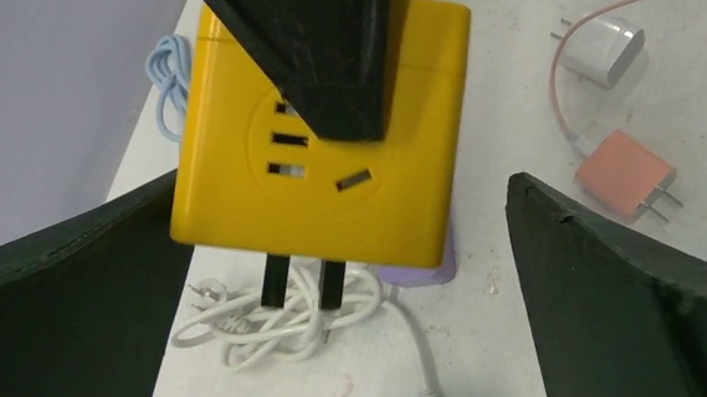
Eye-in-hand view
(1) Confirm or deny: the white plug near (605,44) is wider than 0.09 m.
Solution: no
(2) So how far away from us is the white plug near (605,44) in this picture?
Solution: 14.3 in
